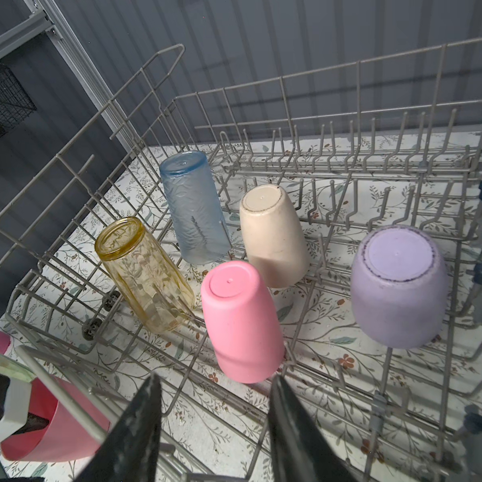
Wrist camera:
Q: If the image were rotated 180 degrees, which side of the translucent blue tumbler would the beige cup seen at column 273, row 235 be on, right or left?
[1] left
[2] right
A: [1] left
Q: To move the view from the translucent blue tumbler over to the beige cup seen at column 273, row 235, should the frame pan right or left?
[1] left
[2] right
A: [2] right
